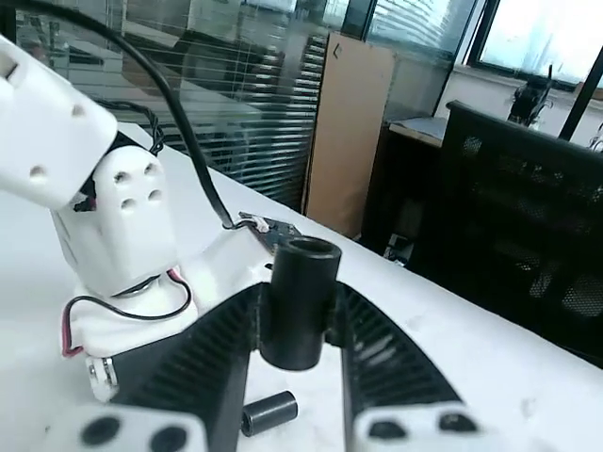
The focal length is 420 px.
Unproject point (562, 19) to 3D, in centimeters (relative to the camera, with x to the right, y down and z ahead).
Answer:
(94.2, -77.5, 158.5)

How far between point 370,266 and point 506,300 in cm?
23.6

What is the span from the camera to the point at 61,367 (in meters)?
0.257

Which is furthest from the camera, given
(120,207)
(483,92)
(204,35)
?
(483,92)

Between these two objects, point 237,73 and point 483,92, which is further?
point 483,92

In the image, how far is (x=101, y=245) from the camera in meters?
0.181

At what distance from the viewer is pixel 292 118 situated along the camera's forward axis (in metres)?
1.302

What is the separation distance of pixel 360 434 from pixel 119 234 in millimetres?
138

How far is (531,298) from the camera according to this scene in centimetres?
56.7

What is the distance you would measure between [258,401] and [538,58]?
183.9cm

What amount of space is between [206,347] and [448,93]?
1964 mm

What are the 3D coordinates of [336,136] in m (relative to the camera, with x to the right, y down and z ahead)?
(0.078, -0.262, 1.229)

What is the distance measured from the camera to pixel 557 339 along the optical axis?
568mm

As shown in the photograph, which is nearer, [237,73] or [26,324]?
[26,324]

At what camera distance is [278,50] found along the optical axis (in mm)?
1167

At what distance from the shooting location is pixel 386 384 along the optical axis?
0.290ft

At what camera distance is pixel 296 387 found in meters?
0.291
